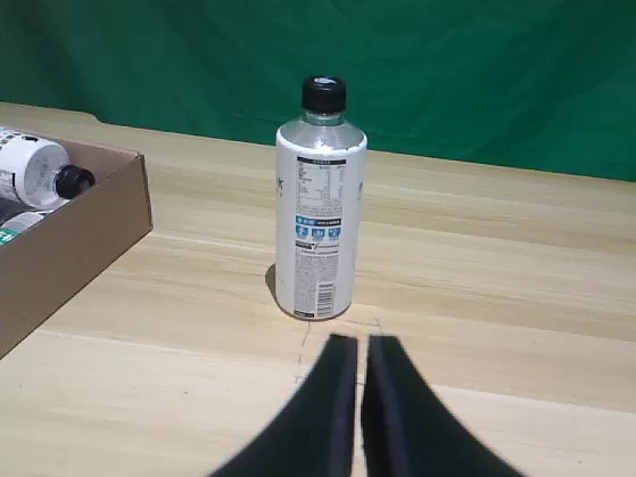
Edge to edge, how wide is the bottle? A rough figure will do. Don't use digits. Six centimetres
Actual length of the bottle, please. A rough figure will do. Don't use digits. Nineteen centimetres
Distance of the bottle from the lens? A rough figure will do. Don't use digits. Forty centimetres
